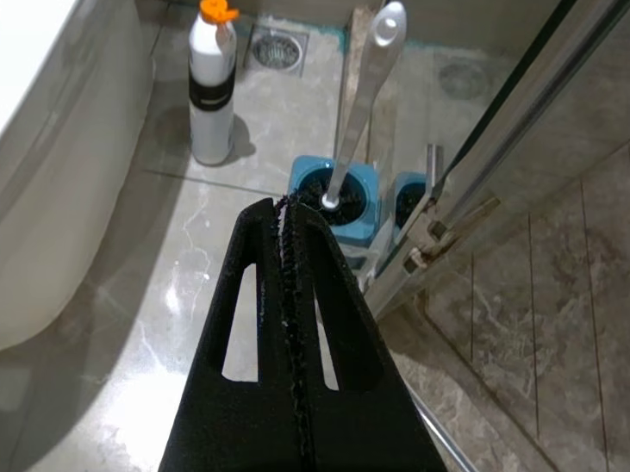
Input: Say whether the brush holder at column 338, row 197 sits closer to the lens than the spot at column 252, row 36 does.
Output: yes
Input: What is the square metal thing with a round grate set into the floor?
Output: A floor drain
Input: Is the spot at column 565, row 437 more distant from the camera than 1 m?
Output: no
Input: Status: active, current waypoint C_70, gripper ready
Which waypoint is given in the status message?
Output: C_70
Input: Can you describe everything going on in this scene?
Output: A black gripper reaches down over a shiny tiled bathroom floor, close to a long-handled brush standing in a blue holder. A white bottle with an orange top stands near a floor drain, and a smooth white fixture curves along the left side. On the right is a glass panel with a metal frame, with brownish tiles beyond it.
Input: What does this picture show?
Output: It shows a black gripper above a tiled bathroom floor, near a brush in a blue holder and a white bottle.
